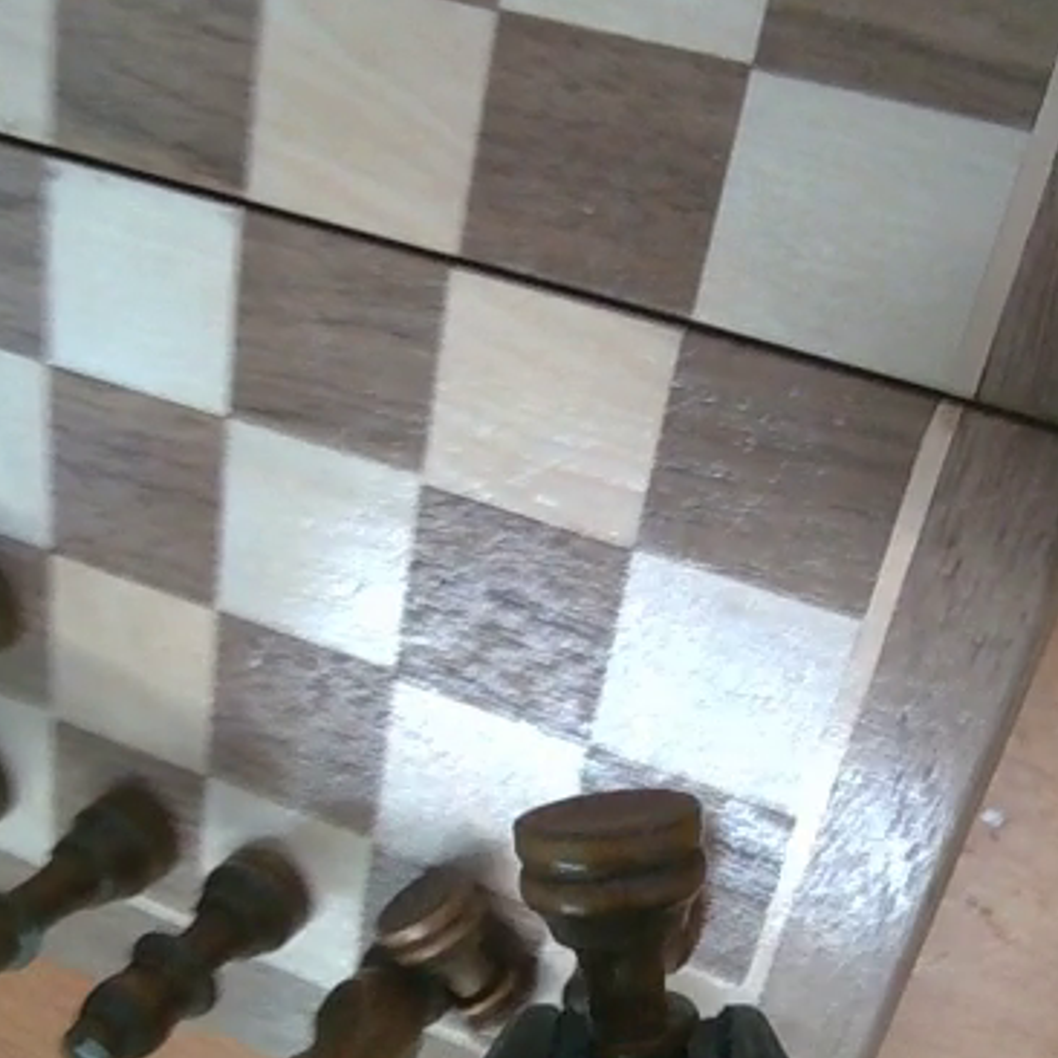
Do you know how wide the cream square at (550,400) is, in centimetres? Answer in JSON.
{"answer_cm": 3.0}

Give me the range from the camera to the dark brown pawn at (255,900). Use centimetres. Answer in JSON.
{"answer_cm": 17.8}

